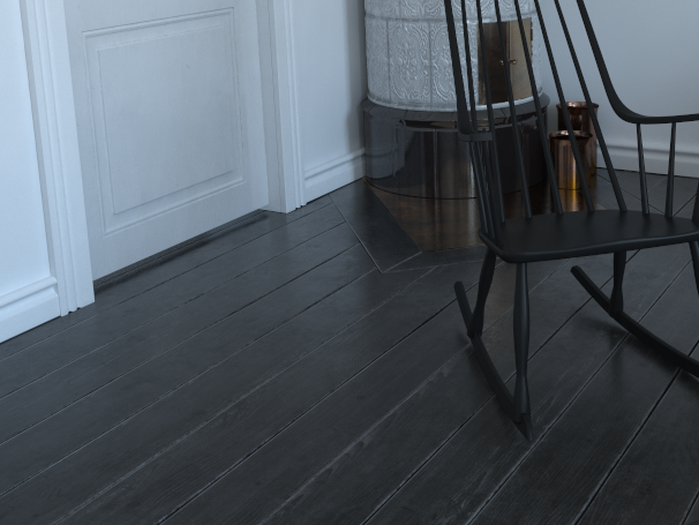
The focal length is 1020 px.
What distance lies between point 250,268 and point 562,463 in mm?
1431

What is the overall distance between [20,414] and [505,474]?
3.68ft

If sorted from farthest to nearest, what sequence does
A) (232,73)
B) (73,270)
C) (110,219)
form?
(232,73), (110,219), (73,270)

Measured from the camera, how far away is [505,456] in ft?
7.03

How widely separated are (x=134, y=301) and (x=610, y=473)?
5.06ft

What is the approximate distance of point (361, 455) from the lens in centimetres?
219

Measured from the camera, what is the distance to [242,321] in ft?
9.44

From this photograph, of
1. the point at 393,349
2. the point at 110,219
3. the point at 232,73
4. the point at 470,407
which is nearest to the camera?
the point at 470,407

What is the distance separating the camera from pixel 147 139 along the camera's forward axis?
3.25 m

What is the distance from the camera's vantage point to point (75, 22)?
2925 mm

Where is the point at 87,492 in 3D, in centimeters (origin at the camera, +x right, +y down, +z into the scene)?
(-51, 44, 213)

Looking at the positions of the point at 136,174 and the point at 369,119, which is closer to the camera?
the point at 136,174

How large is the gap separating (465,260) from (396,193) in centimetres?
80

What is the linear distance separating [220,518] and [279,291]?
1125 millimetres

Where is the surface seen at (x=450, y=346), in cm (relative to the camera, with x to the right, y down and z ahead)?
(26, 21, 264)

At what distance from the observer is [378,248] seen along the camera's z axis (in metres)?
3.37

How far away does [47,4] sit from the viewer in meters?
2.74

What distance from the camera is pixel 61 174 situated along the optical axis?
2.89m

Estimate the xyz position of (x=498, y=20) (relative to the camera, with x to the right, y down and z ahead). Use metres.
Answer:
(0.39, -0.64, 2.62)

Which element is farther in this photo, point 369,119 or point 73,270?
point 369,119

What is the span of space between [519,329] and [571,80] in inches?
87.7

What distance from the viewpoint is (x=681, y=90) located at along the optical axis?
3886 millimetres

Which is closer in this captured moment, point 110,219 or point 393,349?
point 393,349
